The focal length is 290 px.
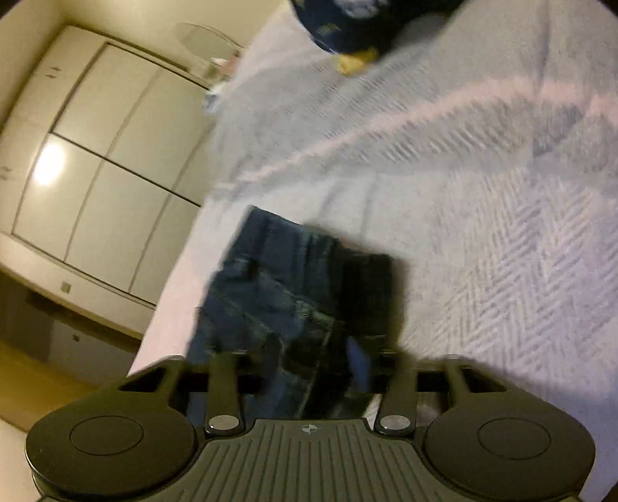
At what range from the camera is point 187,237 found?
6.816ft

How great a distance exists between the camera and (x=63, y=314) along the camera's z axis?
2.30 metres

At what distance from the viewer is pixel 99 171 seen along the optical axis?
1681 mm

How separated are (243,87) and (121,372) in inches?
127.85

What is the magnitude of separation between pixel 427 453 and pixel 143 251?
2.31m

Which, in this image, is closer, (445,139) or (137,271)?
(445,139)

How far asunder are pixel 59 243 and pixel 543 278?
2.54 meters

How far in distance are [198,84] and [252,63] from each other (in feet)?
5.00

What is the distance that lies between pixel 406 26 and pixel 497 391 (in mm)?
437

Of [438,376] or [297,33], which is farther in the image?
[297,33]

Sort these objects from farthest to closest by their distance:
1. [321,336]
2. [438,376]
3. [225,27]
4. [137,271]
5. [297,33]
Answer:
[137,271], [225,27], [297,33], [321,336], [438,376]

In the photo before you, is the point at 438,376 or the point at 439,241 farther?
the point at 439,241

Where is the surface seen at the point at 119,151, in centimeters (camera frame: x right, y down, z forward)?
(-139.3, -75.4, 171.8)

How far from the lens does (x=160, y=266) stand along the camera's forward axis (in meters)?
2.03

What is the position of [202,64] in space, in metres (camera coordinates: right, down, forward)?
(-0.736, -1.321, 1.636)

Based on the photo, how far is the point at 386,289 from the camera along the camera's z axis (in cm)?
16.6

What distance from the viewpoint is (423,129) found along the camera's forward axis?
21.7cm

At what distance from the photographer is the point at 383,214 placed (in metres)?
0.22

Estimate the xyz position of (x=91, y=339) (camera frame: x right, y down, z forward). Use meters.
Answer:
(-2.407, 0.952, 2.421)

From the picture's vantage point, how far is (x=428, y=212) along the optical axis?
18.2cm

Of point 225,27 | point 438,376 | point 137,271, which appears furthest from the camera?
point 137,271

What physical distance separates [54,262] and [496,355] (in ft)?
8.45

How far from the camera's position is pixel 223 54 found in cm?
145.8
